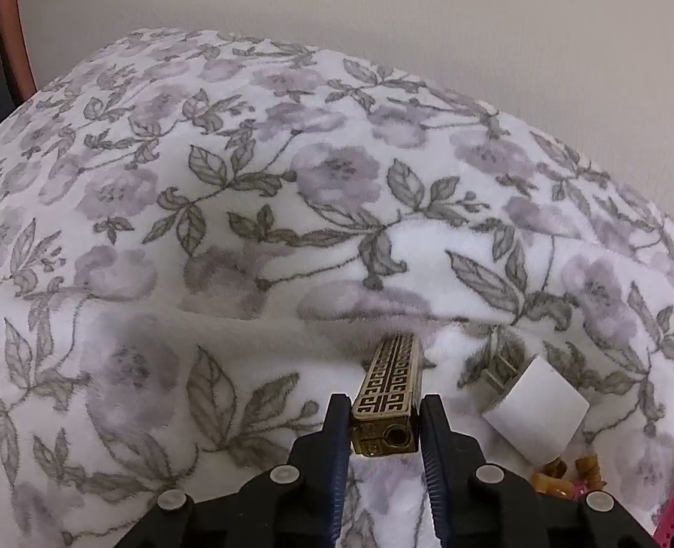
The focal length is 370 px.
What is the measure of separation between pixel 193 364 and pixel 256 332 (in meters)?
0.037

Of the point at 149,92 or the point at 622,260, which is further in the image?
the point at 149,92

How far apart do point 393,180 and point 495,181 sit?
84 millimetres

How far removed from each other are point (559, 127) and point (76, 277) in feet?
1.446

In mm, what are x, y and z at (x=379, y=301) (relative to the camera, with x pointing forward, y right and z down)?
(201, 23, 15)

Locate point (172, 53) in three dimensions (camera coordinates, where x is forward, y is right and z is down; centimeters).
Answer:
(38.2, -22.1, -28.9)

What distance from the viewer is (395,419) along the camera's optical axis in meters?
0.103

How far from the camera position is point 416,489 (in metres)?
0.147

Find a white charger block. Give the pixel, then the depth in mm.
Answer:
(536, 415), 145 mm

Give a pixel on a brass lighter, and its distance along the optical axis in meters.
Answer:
(387, 397), 0.114 meters

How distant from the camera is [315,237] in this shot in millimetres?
223

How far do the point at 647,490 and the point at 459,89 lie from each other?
0.399 meters

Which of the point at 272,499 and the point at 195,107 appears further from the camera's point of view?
the point at 195,107

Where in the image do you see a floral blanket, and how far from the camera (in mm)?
[203,211], 231 mm

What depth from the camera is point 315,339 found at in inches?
7.12

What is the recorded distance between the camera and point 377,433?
0.344 ft

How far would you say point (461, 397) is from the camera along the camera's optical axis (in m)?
0.173

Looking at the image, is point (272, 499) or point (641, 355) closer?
point (272, 499)

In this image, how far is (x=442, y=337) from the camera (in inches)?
7.26

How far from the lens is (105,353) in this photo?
0.171m
